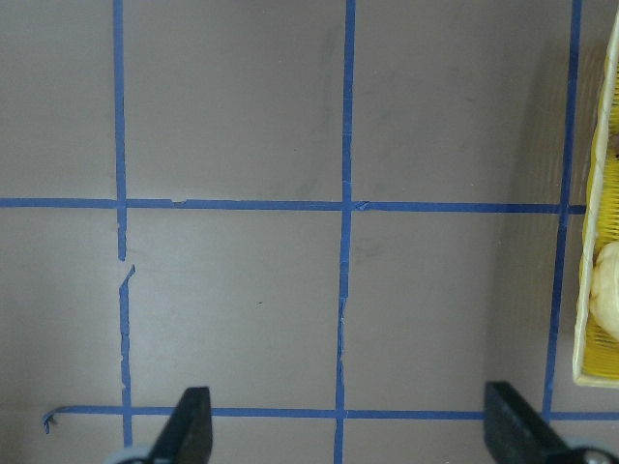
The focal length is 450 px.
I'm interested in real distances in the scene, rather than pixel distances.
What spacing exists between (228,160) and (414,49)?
0.743ft

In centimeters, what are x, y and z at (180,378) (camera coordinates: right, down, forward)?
(-14.7, 16.3, 50.6)

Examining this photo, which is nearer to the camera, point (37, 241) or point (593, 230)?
point (593, 230)

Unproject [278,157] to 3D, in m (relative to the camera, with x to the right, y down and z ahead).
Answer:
(-0.035, -0.082, 0.479)

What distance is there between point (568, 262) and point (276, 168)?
1.099 ft

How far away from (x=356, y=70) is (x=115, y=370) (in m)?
0.423

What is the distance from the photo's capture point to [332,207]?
48.5 centimetres

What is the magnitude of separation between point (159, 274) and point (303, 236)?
16.4 centimetres

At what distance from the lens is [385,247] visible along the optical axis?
0.490 m

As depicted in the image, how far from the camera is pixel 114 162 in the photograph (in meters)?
0.480

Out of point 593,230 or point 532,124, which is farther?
point 532,124

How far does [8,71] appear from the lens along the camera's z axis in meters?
0.469

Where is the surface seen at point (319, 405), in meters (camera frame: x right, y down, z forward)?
(0.010, 0.195, 0.509)

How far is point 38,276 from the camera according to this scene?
493mm

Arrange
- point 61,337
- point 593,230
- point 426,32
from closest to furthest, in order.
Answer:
point 593,230, point 426,32, point 61,337

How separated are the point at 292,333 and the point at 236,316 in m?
0.065

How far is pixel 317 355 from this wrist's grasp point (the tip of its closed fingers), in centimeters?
35.1

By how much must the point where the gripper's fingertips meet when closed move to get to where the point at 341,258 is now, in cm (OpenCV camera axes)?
(2.2, -3.0, 33.1)

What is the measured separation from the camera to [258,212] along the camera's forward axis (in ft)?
1.593

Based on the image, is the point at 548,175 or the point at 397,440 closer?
the point at 548,175

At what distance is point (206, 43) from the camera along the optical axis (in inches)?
18.36

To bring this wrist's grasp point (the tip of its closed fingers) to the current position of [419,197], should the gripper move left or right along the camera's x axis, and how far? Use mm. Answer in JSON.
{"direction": "right", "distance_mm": 105}

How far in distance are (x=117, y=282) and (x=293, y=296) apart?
194 millimetres

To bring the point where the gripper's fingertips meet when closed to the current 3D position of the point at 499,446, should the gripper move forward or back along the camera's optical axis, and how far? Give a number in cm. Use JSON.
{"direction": "back", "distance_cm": 2.7}

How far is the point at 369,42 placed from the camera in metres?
0.466

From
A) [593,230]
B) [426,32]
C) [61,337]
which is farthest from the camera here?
[61,337]

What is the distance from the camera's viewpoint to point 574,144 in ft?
1.566
